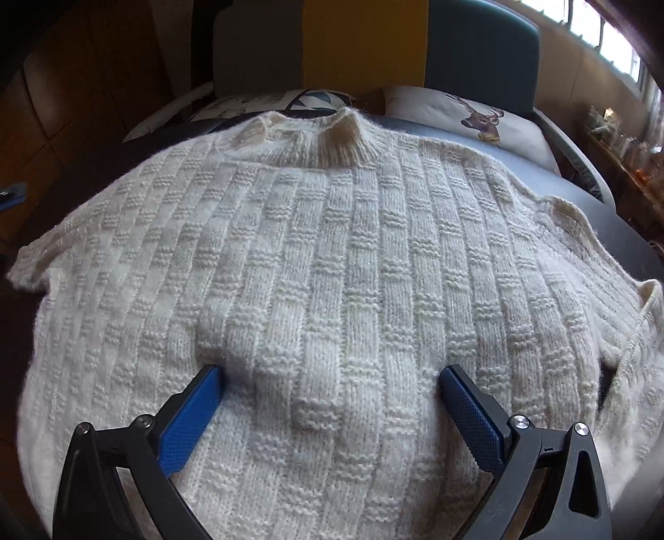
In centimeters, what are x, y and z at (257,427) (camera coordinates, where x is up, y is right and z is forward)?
(-6.1, -3.2, 9.8)

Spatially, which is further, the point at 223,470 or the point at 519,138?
the point at 519,138

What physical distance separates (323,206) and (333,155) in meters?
0.056

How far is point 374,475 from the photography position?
0.086m

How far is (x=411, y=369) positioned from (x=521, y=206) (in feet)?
0.528

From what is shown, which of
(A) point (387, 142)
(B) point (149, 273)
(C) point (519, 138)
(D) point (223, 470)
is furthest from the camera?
(C) point (519, 138)

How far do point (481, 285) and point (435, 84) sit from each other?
30.87 inches

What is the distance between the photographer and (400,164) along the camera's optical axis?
0.577 feet

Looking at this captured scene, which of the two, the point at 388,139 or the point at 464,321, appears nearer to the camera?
the point at 464,321

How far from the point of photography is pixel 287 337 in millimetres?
110

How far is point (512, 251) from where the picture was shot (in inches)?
5.24

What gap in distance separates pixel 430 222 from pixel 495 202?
0.066m

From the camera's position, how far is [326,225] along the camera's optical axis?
0.474 feet

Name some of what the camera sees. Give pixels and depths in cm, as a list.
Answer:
- cream sweater (332, 258): 13.3 cm

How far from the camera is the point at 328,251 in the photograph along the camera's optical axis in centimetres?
13.6

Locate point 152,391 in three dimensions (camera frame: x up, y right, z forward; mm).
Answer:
(-55, -94, 103)

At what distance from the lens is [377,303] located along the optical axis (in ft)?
0.399

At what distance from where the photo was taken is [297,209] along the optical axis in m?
0.151
